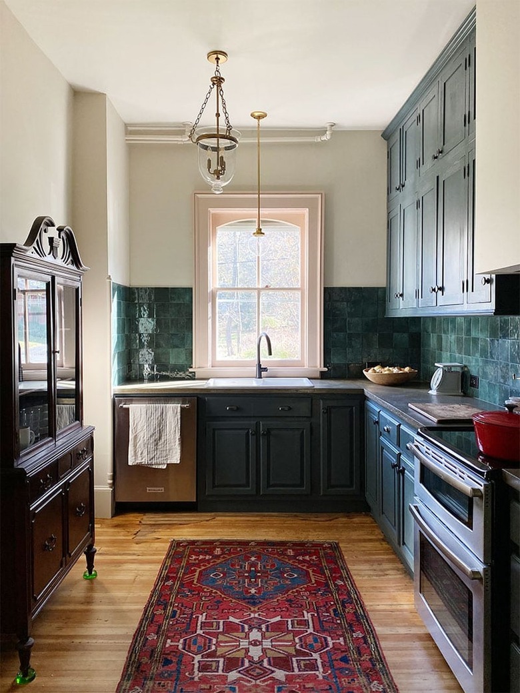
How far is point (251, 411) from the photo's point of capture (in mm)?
3674

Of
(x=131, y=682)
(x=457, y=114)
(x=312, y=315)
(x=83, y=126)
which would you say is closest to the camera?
(x=131, y=682)

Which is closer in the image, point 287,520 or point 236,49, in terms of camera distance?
point 236,49

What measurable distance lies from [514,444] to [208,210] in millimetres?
3112

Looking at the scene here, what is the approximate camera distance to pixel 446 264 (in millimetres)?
2877

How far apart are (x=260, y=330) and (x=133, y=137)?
182 centimetres

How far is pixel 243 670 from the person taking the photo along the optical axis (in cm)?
205

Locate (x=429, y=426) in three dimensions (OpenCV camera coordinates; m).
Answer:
(0.76, 0.36, 2.32)

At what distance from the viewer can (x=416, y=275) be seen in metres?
3.39

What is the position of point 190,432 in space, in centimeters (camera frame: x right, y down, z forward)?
(-49, 61, 366)

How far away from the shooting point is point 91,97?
3531 mm

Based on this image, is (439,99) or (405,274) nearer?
(439,99)

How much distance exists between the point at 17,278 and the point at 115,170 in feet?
6.61

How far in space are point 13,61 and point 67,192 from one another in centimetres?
90

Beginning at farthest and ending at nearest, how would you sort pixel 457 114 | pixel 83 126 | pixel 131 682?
pixel 83 126
pixel 457 114
pixel 131 682

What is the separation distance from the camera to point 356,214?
4.20m

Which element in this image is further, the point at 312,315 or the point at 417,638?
the point at 312,315

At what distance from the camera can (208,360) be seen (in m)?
4.21

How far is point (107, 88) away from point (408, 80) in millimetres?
1960

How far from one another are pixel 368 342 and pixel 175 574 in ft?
7.58

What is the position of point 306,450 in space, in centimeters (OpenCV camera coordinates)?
(33, 74, 369)

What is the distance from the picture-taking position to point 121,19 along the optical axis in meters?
2.63

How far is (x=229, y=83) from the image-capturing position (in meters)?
3.33
